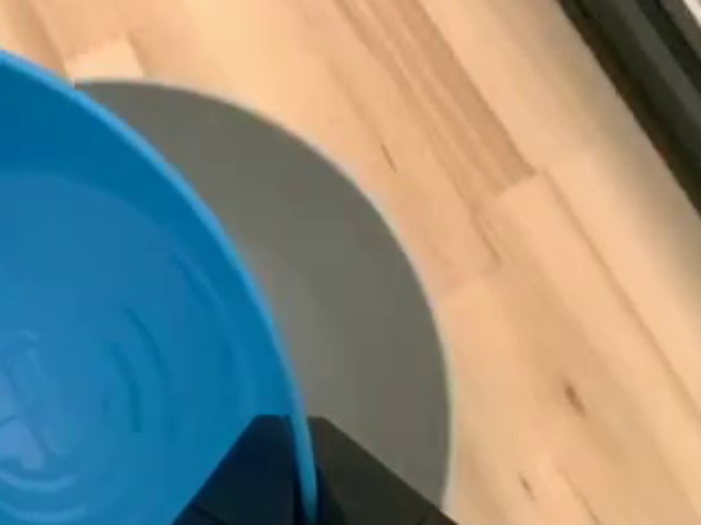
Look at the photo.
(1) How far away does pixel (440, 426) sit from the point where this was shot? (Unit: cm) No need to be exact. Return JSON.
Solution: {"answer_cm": 17}
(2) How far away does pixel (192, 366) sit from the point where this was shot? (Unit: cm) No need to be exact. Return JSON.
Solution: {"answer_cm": 13}
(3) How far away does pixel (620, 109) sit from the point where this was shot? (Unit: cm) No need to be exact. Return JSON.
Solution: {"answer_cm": 25}
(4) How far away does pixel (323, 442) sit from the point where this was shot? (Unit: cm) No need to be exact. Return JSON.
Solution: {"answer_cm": 9}
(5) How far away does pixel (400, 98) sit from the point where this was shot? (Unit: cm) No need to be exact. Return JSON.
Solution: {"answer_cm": 24}
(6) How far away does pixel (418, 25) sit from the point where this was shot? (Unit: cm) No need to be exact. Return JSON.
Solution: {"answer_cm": 25}
